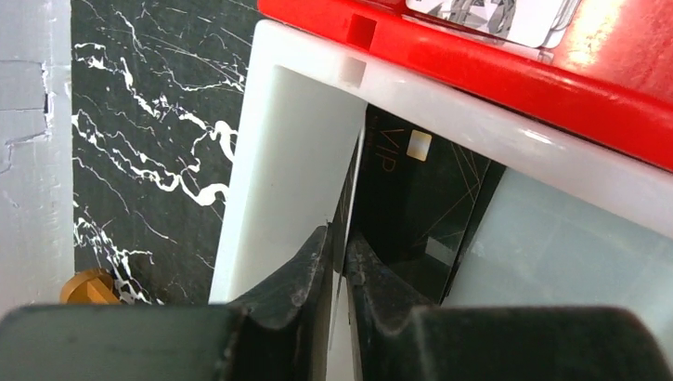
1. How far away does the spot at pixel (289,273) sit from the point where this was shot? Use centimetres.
10.0 cm
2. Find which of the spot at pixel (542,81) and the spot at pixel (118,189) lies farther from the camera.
the spot at pixel (118,189)
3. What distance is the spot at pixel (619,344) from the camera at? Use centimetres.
3.1 cm
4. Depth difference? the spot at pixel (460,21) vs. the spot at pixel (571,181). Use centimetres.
6.5 cm
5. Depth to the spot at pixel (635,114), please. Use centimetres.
7.1 cm
